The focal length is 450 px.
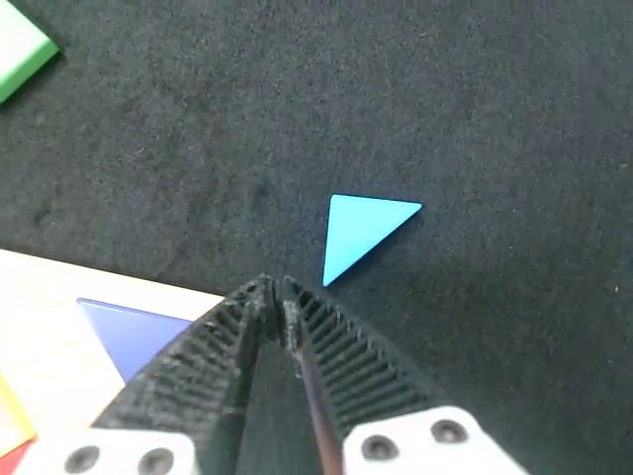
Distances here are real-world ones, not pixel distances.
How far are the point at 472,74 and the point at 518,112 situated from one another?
0.024 m

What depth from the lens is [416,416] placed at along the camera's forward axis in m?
0.079

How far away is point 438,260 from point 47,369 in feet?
0.495

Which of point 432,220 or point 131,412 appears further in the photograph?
point 432,220

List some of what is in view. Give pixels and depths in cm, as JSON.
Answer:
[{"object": "light blue triangle", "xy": [361, 233], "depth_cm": 16.5}]

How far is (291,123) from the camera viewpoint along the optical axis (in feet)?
0.583

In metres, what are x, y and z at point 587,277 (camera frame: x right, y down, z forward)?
(0.108, 0.018, 0.177)

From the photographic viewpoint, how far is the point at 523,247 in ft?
0.579

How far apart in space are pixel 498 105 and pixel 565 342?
0.097 m

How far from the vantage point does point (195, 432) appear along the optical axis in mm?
78

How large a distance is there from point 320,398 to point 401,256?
0.306ft

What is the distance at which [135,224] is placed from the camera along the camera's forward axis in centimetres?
17.2

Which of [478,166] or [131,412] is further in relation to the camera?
[478,166]

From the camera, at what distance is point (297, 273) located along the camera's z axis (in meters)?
0.172

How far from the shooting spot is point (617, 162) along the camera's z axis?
18.2cm

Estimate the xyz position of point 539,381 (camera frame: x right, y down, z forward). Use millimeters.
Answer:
(87, 57, 172)

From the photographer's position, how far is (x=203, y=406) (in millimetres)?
84
